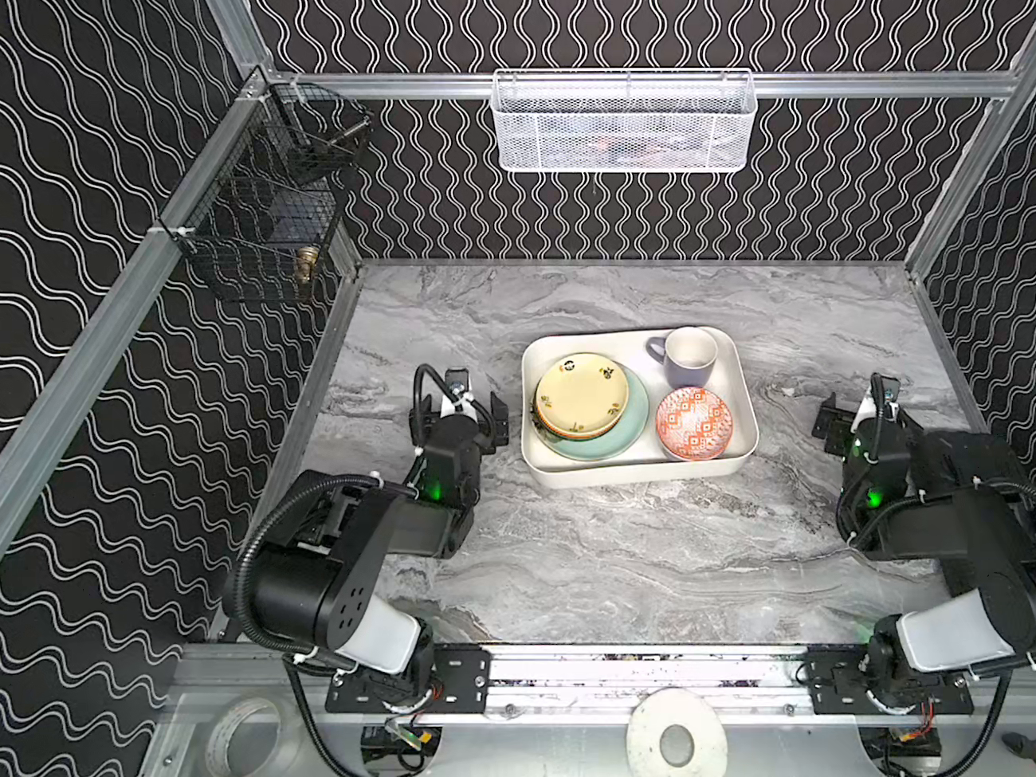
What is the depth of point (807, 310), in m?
1.16
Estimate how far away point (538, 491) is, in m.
0.92
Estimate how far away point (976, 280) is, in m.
1.07
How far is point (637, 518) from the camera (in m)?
0.90
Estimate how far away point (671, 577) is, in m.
0.84
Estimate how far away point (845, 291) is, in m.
1.19
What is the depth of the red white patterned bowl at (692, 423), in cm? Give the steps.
Actual span ≈ 11.7 cm
Edges: (666, 396), (719, 450)
Apparent span = √((719 - 666)² + (450 - 396)²) = 76 px
Focal length ≈ 590 px
Depth = focal length · actual span / apparent span = 590 · 11.7 / 76 = 90.8 cm
